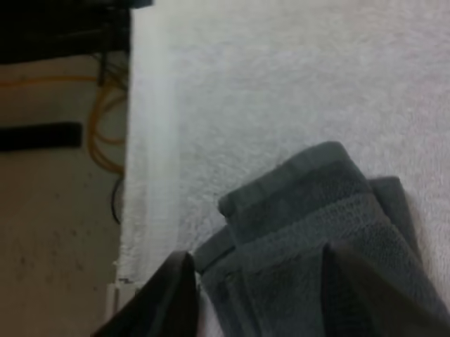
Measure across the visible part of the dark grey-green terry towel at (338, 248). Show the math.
Real size ≈ 15.8 cm
Endpoints: (209, 295), (410, 222)
Apparent size = √((410 - 209)² + (295 - 222)²) = 214 px
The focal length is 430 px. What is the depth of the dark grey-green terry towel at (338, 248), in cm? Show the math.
Distance from the camera = focal length · real size / apparent size = 430 · 15.8 / 214 = 31.7 cm
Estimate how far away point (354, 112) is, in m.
0.360
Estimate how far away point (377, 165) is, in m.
0.345
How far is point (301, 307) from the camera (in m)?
0.300
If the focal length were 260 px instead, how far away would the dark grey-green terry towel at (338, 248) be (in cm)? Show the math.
Distance from the camera = focal length · real size / apparent size = 260 · 15.8 / 214 = 19.2 cm
